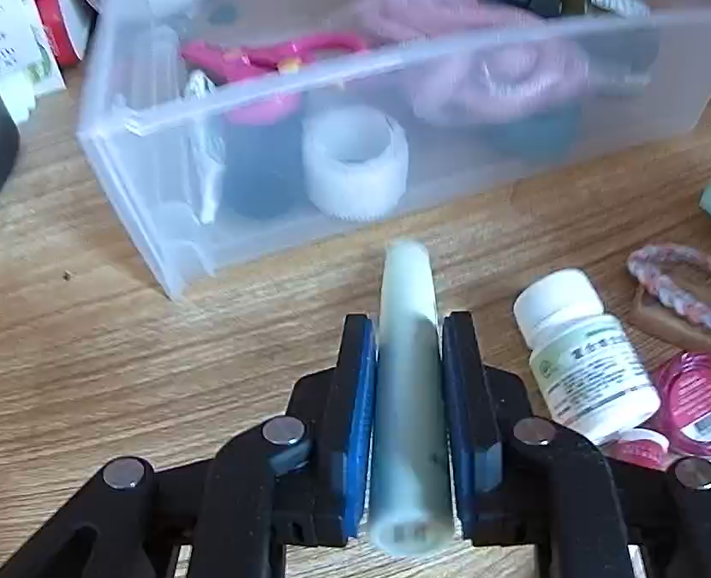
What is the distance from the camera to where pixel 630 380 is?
4.91 inches

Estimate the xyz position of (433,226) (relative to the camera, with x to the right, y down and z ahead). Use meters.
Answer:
(0.029, -0.023, 0.194)

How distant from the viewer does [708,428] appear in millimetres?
131

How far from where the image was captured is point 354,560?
13.3 centimetres

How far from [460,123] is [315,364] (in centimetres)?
9.0

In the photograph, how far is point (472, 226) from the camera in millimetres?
193

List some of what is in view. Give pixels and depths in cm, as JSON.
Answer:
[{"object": "pale tube", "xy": [409, 399], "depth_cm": 10.4}, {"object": "white pill bottle", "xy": [583, 356], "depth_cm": 13.1}]

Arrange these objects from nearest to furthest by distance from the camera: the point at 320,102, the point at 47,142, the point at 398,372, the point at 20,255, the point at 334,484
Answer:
the point at 334,484, the point at 398,372, the point at 320,102, the point at 20,255, the point at 47,142

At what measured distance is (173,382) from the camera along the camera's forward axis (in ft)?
0.541

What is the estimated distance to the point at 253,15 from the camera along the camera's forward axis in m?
0.260

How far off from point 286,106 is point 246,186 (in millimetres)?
32

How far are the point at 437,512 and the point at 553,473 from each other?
0.023 meters

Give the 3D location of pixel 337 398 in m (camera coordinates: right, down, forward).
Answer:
(-0.003, 0.019, 0.089)

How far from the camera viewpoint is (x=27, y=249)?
0.645 ft

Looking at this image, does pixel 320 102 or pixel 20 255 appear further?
pixel 20 255

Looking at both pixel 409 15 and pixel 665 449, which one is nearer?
pixel 665 449

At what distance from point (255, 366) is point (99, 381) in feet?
0.185

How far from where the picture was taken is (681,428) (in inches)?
5.21
